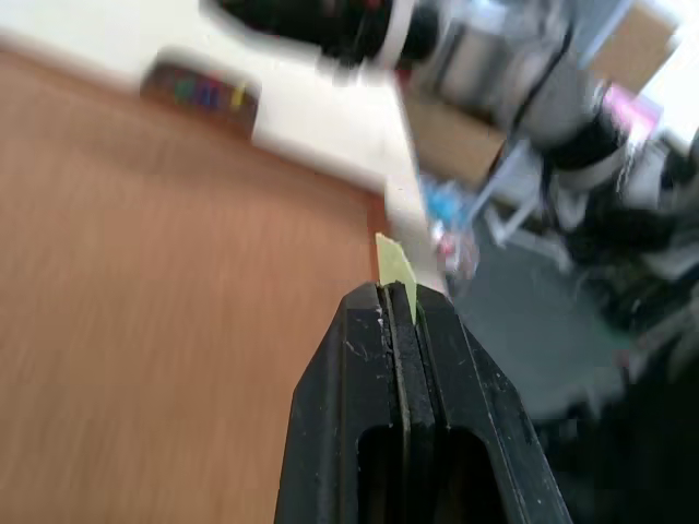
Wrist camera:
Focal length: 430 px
How far away does the spot at (47, 489) sit from the point where this was shot? Answer: ~0.137 m
Report the depth value at the spot at (386, 157). Answer: ~0.462 m
Order the spot at (582, 121) and the spot at (333, 338) by distance to the camera: which is closest? Answer: the spot at (333, 338)
How far are the spot at (200, 99) and the spot at (386, 157) from each other? Answer: ~0.195 m
At what distance from the camera does the spot at (200, 99) appear? Answer: ~0.361 m
